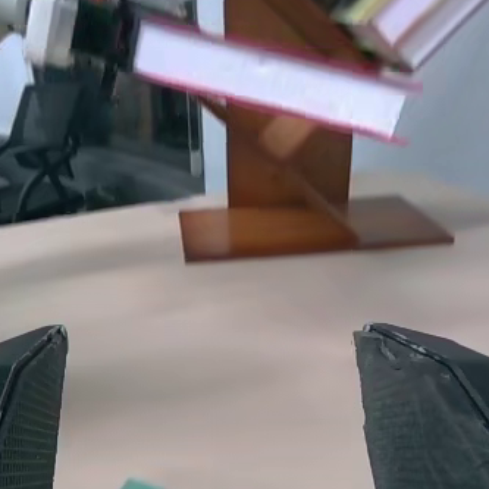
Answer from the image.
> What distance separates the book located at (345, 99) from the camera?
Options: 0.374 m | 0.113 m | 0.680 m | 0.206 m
0.374 m
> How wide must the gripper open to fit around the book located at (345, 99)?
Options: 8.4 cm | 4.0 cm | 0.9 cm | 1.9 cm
4.0 cm
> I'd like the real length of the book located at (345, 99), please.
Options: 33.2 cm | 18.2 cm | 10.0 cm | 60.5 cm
18.2 cm
